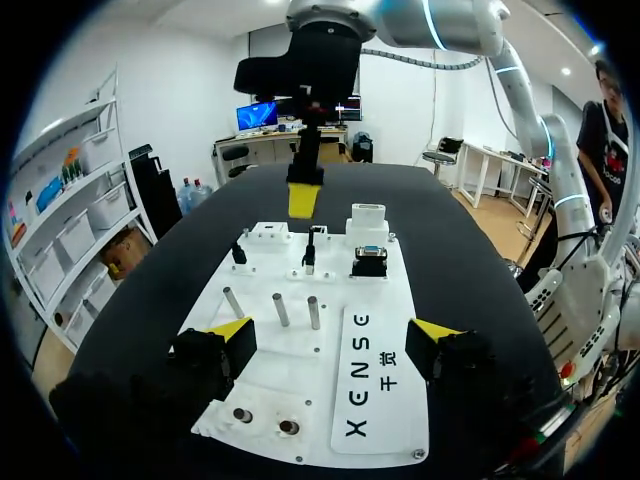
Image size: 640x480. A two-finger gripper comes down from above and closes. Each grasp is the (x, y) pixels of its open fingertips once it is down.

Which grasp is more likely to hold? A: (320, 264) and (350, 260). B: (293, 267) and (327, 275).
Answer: B

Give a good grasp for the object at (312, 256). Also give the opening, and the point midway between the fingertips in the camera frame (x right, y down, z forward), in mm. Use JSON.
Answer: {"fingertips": [[294, 271], [325, 268]], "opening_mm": 37, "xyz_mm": [-23, 30, 248]}

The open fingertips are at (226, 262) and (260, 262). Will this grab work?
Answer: Yes

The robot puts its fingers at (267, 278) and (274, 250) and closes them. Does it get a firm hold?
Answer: No

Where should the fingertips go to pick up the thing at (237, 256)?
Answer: [[236, 275], [246, 252]]

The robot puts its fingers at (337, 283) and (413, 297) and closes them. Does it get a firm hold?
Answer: No

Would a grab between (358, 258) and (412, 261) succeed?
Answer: No

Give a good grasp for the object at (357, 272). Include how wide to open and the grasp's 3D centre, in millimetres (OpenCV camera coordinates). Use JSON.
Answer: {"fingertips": [[343, 281], [392, 263]], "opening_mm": 67, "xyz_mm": [45, 32, 237]}

